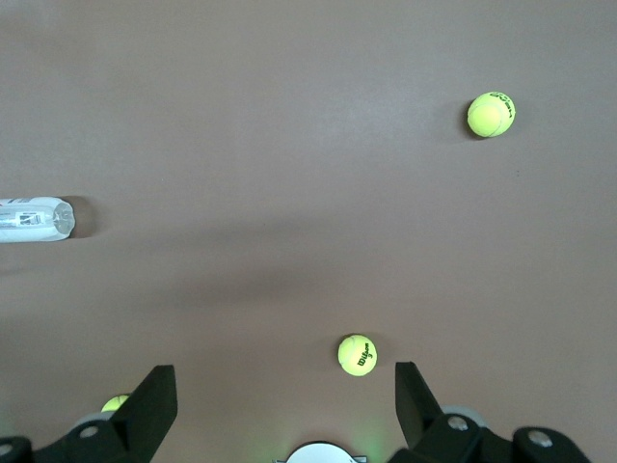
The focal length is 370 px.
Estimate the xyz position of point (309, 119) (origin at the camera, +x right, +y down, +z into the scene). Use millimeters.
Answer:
(-2, -185, 605)

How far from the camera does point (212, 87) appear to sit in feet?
1.970

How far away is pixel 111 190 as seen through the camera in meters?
0.640

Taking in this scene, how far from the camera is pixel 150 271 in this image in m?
0.666

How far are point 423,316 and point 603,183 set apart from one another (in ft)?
1.206

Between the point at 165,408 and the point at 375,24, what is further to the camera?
the point at 375,24

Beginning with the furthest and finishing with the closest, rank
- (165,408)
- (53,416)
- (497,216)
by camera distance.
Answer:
(53,416), (497,216), (165,408)

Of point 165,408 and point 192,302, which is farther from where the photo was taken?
point 192,302

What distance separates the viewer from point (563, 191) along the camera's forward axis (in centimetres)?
61.2

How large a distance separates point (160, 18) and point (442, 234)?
0.576 meters

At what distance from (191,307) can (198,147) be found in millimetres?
285

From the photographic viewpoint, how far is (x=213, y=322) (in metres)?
0.681

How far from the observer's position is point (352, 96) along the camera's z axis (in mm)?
596

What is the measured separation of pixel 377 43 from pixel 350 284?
39.4 centimetres

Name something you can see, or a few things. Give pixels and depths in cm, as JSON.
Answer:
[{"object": "can", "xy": [34, 219], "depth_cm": 56.8}]

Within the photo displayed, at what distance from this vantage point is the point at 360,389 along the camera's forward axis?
0.696 m

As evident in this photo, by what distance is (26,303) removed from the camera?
0.687 m

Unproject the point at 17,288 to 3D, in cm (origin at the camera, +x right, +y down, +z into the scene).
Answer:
(-54.1, 10.3, 68.2)
